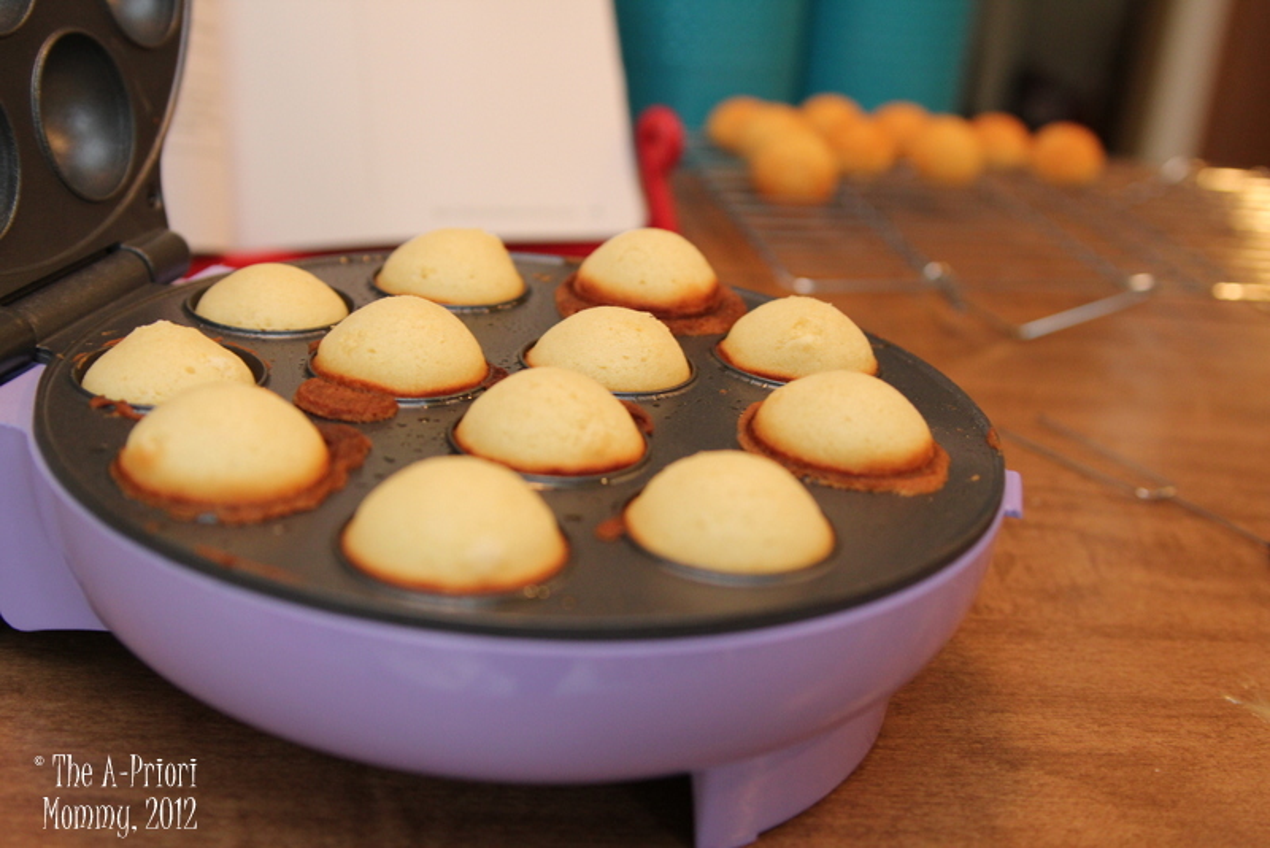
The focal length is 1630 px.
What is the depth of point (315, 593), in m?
0.30
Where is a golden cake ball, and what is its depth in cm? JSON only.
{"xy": [454, 529], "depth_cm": 30.8}
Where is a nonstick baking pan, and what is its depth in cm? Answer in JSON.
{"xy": [583, 508], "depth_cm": 34.2}
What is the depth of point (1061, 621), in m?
0.45
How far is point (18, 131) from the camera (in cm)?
40.8
